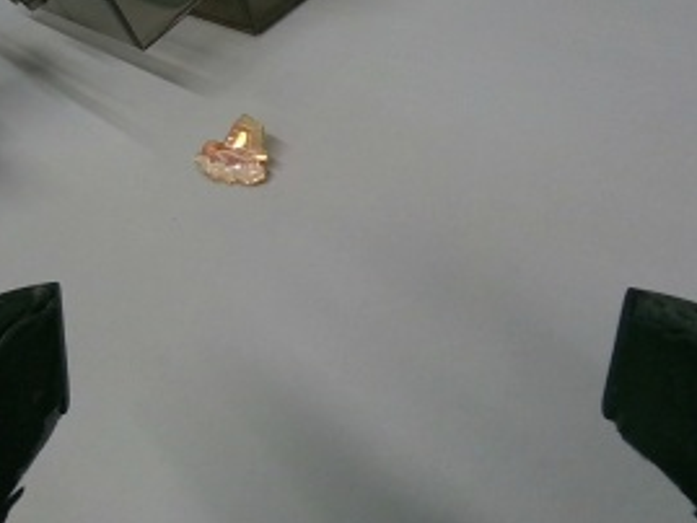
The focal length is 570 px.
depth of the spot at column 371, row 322 18.2 cm
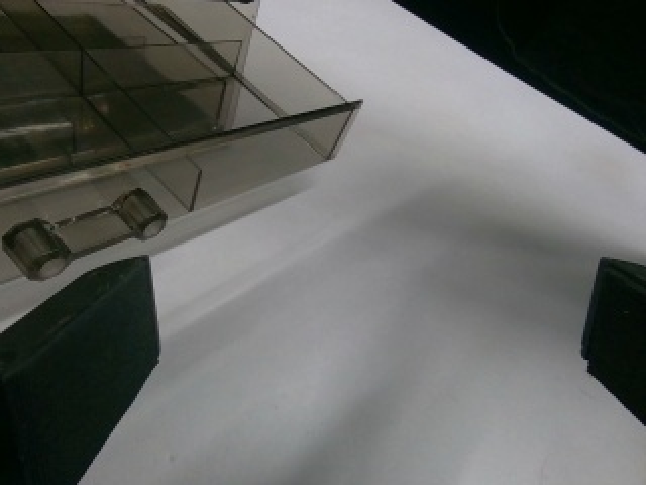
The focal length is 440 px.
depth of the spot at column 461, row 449 15.5 cm
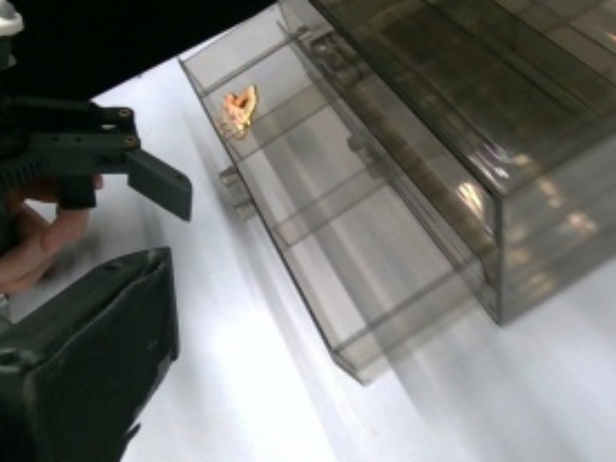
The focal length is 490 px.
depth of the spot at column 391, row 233 26.6 cm
